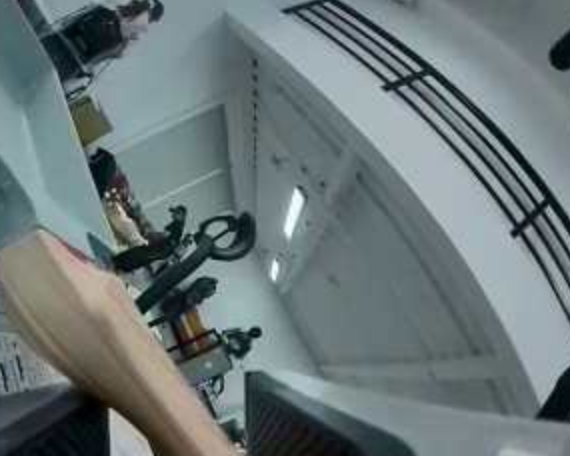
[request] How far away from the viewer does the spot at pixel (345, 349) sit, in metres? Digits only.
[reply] 4.579
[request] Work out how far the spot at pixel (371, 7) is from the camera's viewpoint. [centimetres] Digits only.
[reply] 336.8
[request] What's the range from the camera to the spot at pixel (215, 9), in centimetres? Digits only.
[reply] 259.6
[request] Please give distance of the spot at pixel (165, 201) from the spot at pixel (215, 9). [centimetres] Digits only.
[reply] 306.5
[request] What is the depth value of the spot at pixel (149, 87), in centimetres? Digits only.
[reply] 290.4
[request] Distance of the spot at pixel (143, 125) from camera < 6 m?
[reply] yep
